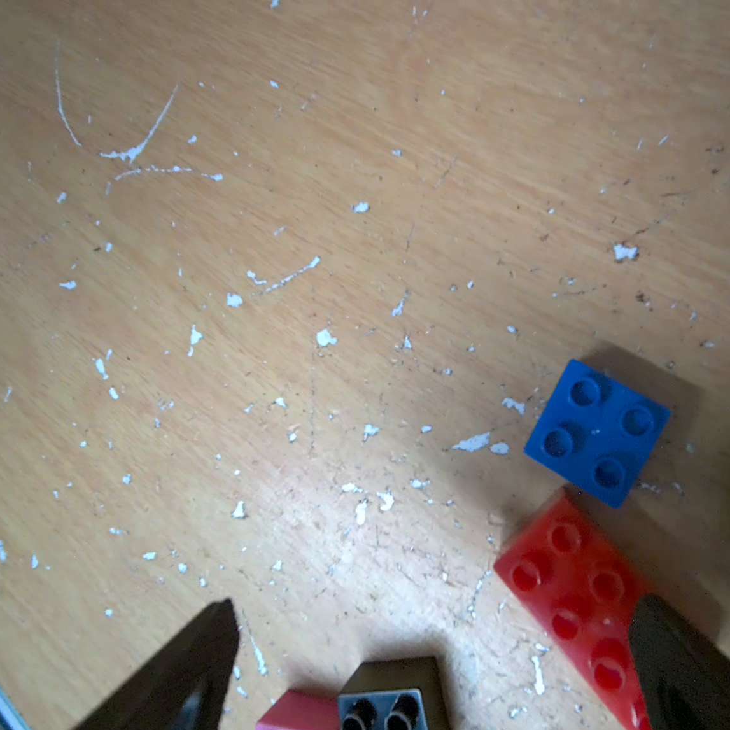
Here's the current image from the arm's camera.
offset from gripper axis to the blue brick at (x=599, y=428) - Right: 5 centimeters, then up: 2 centimeters.
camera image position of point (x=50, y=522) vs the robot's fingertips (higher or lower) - Higher.
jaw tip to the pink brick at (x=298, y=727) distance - 10 centimeters.
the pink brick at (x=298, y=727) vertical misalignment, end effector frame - Down: 8 centimeters.
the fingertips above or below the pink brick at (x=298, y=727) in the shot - Above.
